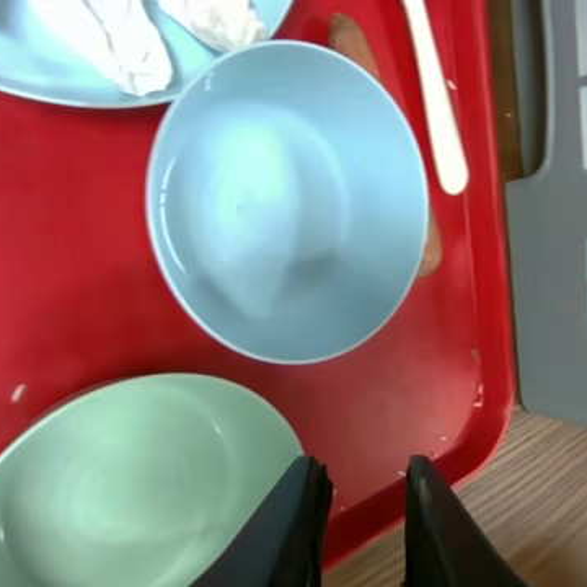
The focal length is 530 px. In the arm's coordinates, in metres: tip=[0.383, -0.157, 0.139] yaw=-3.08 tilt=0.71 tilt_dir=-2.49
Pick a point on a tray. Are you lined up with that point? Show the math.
Tray: at (5, 292)
Going straight down, the gripper lands at: (154, 349)
Gap right in the image ~ -0.049 m
Gap up in the image ~ 0.026 m
Image right, in the arm's axes = (cos(yaw), sin(yaw)) = (cos(-3.08), sin(-3.08)) = (-0.998, -0.062)
Image up, in the arm's axes = (-sin(yaw), cos(yaw)) = (0.062, -0.998)
Move = gap right * image right + gap up * image up = -0.049 * (-0.998, -0.062) + 0.026 * (0.062, -0.998) = (0.051, -0.023) m
Target = tip + move = (0.383, -0.157) + (0.051, -0.023) = (0.434, -0.180) m
Distance to move = sqrt(0.051**2 + (-0.023)**2) = 0.056 m
Lined up (within 0.02 m)? 0.056 >= 0.02, so no
